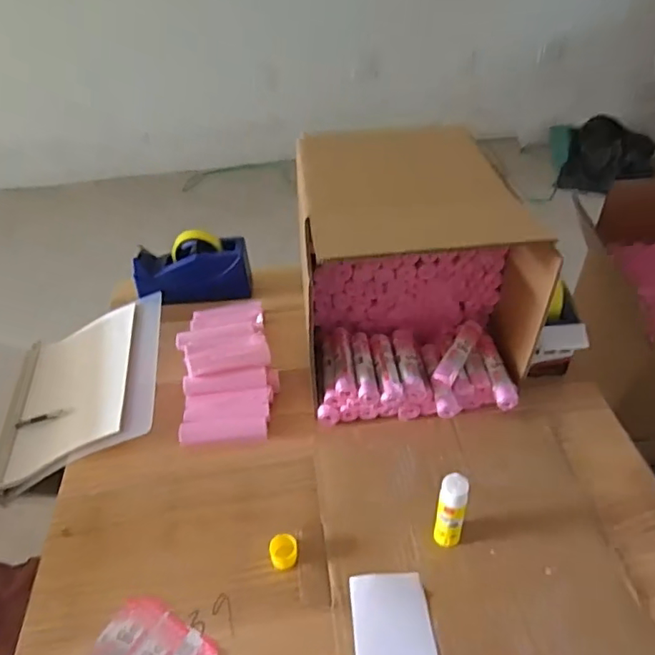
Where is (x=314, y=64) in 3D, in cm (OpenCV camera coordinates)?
(-5.9, -116.7, 243.3)

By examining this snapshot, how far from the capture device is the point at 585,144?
227.9 cm

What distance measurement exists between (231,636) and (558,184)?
7.293 ft

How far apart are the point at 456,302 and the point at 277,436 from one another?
33.1 cm

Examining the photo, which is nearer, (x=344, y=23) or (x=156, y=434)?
(x=156, y=434)

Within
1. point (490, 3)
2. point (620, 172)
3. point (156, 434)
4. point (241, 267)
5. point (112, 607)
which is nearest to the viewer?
point (112, 607)

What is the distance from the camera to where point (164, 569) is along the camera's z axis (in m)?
0.64

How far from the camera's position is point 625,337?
1.05m

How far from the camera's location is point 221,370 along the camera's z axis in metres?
0.79

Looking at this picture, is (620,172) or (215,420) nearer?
(215,420)

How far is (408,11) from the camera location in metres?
2.44

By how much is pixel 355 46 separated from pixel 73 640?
99.51 inches

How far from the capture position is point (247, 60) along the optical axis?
8.355 ft

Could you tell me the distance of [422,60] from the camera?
101.15 inches

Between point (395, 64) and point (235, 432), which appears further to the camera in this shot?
point (395, 64)

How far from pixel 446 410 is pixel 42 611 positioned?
540 mm

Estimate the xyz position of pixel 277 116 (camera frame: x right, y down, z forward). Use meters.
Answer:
(-0.243, -1.014, 2.640)

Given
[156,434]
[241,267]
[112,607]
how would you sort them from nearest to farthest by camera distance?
[112,607] < [156,434] < [241,267]

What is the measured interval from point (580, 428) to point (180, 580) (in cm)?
55.5

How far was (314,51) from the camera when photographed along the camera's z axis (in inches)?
97.51

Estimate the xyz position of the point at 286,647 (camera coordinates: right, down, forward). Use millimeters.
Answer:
(-43, 337, 577)

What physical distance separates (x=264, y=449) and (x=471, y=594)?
1.032ft

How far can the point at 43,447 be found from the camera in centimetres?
78.5
